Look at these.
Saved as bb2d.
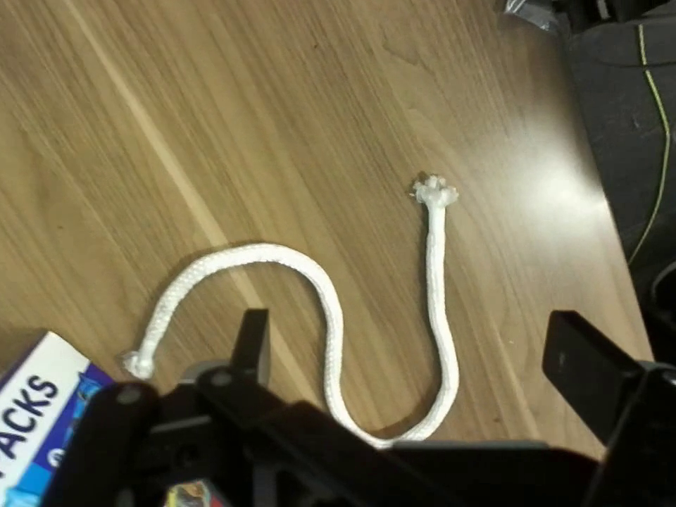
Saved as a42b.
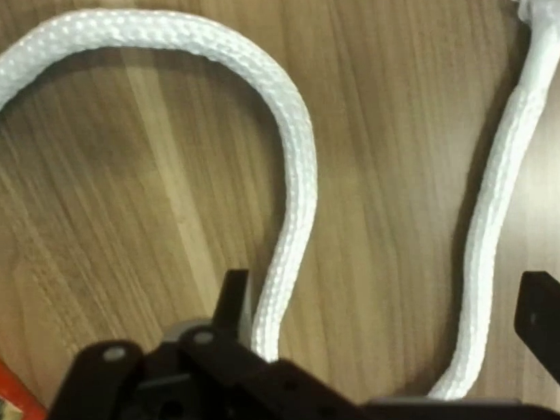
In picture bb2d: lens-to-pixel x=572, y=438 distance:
0.503 m.
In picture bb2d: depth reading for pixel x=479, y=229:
0.419 m.
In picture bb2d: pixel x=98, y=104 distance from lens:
0.358 m.
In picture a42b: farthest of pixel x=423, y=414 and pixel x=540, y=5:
Pixel x=540, y=5.
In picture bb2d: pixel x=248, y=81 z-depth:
0.363 m.
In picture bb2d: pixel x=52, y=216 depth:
0.382 m.
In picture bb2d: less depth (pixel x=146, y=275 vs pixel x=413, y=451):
Pixel x=413, y=451.
